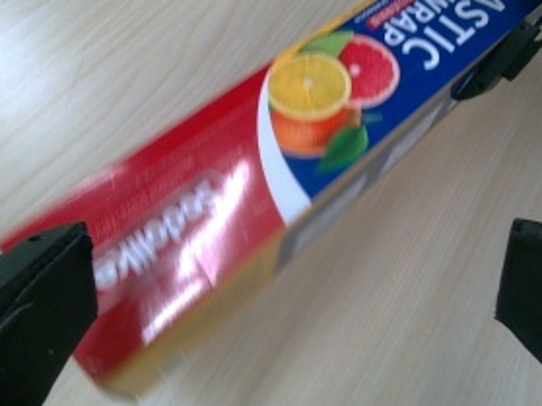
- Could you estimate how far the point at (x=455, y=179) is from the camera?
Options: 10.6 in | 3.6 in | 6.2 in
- 10.6 in
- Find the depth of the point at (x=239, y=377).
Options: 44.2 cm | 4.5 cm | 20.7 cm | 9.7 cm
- 20.7 cm
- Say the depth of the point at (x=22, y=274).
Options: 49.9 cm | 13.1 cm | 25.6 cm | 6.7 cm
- 6.7 cm
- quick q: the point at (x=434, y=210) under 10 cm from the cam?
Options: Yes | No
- No
